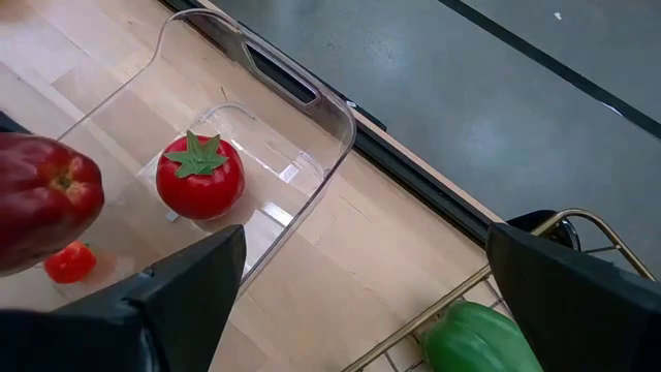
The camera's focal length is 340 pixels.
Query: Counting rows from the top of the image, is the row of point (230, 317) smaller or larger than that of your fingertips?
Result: larger
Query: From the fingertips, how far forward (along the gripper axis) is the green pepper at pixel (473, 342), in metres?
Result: about 0.084 m
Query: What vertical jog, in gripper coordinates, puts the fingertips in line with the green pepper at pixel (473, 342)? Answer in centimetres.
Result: down: 12.9 cm
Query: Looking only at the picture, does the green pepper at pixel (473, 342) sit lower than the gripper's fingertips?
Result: yes
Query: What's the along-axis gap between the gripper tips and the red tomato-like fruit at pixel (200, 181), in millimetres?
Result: about 144 mm
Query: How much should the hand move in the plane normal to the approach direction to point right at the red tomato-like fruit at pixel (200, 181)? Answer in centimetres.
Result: left: 10.9 cm; down: 3.1 cm
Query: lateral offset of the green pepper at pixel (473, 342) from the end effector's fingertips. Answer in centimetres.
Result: right: 9.0 cm
